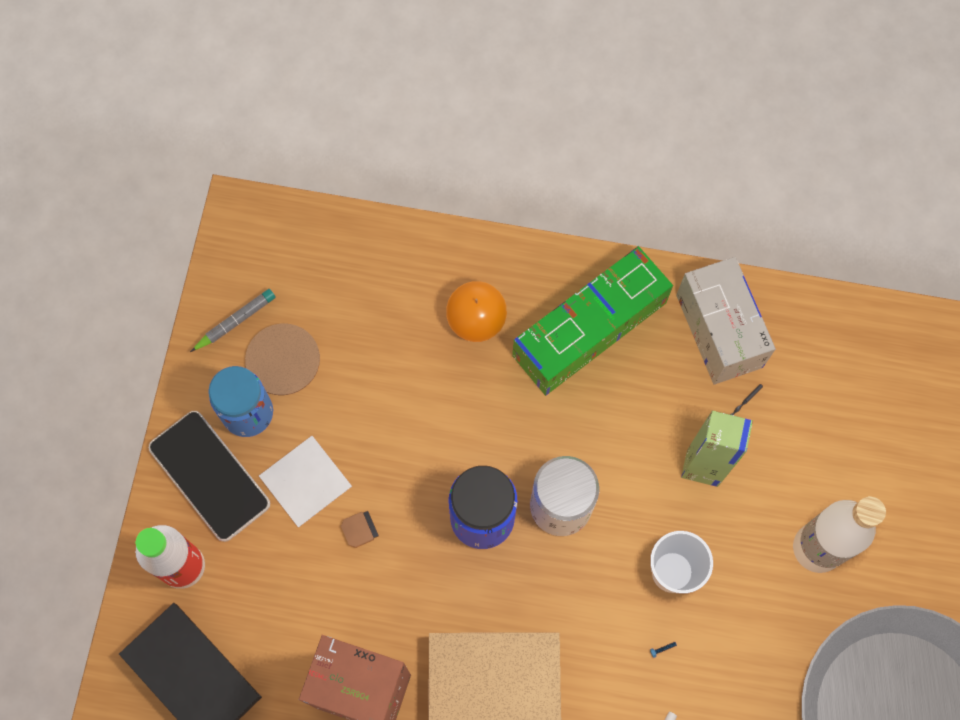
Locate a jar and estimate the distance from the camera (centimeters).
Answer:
(240, 401), 159.6 centimeters

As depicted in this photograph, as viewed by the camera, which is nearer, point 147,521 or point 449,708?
point 449,708

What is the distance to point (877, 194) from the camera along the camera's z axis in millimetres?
2592

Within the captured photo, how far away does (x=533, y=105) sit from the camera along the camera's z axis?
264.4cm

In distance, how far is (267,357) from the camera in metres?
1.717

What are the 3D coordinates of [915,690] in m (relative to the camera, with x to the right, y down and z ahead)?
(0.500, 0.380, 1.602)

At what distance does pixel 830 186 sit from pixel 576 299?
1.098m

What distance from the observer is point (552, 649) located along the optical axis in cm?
158.0

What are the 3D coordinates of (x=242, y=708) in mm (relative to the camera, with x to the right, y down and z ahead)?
(-268, 394, 1577)

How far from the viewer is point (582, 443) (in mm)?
1690

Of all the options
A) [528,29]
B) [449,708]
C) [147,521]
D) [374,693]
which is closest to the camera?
[374,693]

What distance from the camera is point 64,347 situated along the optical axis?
250.1 cm

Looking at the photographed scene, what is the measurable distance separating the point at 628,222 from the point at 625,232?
0.021m

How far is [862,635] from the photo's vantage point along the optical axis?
1.615 m

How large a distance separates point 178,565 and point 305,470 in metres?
0.212

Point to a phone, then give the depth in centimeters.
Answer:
[209,476], 166.9 centimeters

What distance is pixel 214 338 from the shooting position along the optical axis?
1.715 m

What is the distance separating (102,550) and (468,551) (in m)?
0.982

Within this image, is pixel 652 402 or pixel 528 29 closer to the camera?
pixel 652 402
